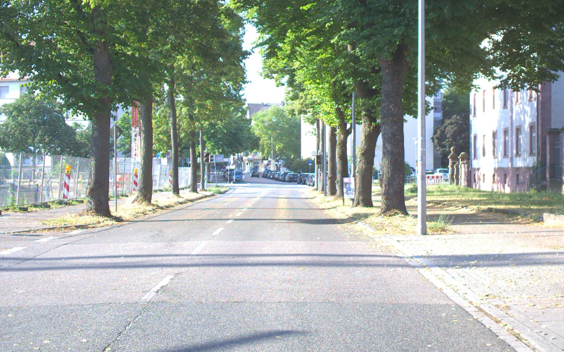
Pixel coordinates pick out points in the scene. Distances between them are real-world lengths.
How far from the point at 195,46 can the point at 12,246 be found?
26777mm

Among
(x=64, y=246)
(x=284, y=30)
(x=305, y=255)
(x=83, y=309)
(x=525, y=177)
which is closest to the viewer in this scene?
(x=83, y=309)

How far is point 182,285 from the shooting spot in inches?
499

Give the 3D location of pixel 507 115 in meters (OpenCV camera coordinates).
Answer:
(15.76, -4.19, 75.07)

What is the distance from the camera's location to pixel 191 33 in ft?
146

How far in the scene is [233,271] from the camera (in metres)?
14.5

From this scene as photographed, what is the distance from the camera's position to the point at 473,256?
16.3 metres

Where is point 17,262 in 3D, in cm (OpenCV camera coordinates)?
(-412, 134, 1681)

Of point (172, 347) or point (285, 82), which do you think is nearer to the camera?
point (172, 347)

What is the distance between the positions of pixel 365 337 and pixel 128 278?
555 cm

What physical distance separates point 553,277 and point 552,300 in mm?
1969

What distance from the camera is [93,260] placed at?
16.6 metres

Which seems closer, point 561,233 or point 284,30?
point 561,233

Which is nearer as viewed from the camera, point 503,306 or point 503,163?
point 503,306

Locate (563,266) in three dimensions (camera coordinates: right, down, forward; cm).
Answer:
(377, 121, 1442)

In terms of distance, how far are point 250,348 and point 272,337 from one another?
18.8 inches

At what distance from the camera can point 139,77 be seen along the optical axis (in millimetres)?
33090

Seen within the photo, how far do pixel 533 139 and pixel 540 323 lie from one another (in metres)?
59.1

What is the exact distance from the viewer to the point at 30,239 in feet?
70.6

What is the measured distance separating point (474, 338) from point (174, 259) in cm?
795

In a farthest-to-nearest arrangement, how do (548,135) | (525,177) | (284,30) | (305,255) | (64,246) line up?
(525,177)
(548,135)
(284,30)
(64,246)
(305,255)

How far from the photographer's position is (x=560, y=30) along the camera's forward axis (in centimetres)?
2818

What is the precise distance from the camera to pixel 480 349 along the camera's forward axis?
8512mm
